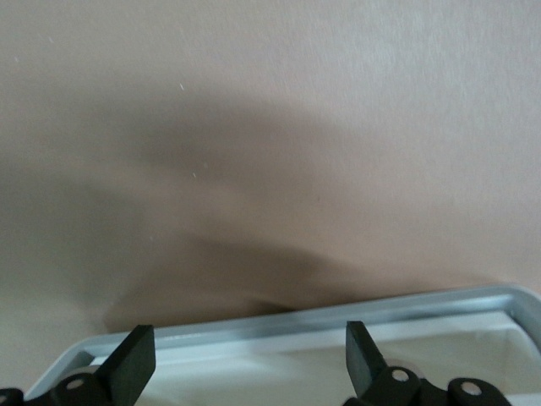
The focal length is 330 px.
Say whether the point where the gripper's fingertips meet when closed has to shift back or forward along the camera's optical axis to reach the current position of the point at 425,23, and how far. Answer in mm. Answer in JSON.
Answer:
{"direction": "back", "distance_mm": 20}

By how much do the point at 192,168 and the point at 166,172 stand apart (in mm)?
15

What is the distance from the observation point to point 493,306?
17.6cm

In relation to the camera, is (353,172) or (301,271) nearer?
(353,172)

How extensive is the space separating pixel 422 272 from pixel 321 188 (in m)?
0.079

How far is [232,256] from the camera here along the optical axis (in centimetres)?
19.8

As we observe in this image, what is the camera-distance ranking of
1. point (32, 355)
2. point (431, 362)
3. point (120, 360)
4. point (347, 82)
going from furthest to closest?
point (32, 355)
point (431, 362)
point (347, 82)
point (120, 360)

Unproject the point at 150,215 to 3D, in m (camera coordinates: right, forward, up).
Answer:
(-0.072, 0.192, -0.005)

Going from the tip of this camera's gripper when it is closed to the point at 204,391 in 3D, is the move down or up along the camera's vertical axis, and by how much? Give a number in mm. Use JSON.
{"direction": "down", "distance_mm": 51}

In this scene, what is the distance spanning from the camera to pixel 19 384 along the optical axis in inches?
10.18

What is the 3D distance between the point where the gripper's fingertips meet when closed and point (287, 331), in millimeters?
40

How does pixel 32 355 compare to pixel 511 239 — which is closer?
pixel 511 239

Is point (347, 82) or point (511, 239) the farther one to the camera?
point (511, 239)

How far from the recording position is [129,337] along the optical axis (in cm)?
13.4

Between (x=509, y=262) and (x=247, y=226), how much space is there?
0.149 meters

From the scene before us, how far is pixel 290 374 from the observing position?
7.58 inches

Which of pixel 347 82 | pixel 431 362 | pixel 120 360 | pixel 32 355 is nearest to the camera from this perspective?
pixel 120 360

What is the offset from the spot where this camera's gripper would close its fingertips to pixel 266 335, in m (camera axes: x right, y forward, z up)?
(0.006, 0.035, -0.016)

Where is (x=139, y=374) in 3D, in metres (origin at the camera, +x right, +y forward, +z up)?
(-0.055, 0.133, -0.069)

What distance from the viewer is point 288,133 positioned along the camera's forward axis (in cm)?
16.8

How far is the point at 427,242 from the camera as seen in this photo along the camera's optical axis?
182 mm

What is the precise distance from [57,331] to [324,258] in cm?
20.0

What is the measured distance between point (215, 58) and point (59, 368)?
0.676 feet

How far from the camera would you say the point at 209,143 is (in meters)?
0.173

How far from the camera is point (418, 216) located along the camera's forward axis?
0.581 ft

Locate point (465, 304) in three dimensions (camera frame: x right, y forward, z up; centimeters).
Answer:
(10.6, 17.8, -5.3)

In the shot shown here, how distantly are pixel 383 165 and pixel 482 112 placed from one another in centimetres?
5.1
